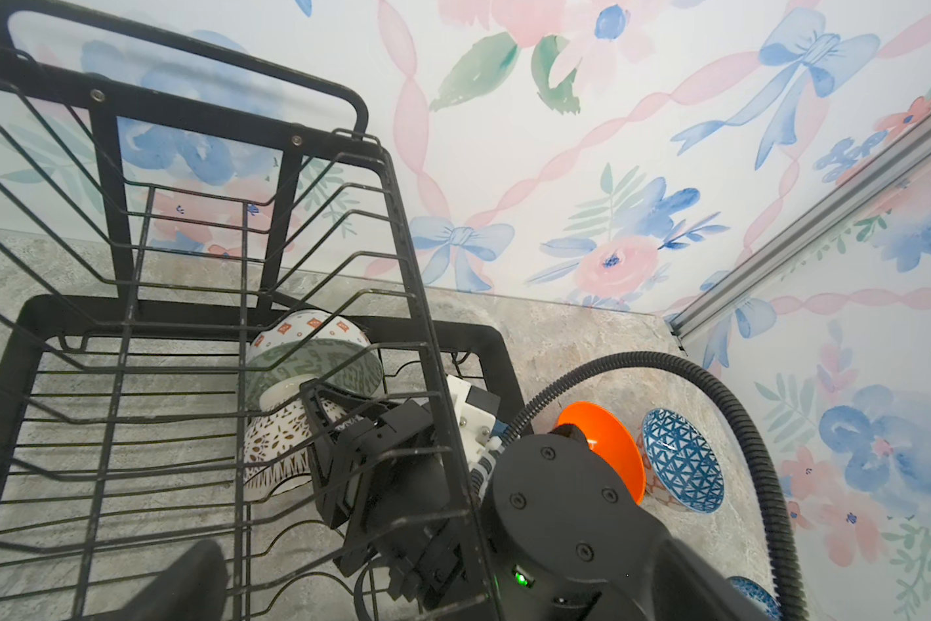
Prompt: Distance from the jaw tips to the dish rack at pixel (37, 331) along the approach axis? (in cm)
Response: 22.9 cm

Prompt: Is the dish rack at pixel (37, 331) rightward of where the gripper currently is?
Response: no

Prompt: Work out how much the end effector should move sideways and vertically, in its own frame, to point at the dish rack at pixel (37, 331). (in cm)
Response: 29.7 cm left / 7.1 cm down

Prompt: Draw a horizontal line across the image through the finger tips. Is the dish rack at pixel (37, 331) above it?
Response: yes

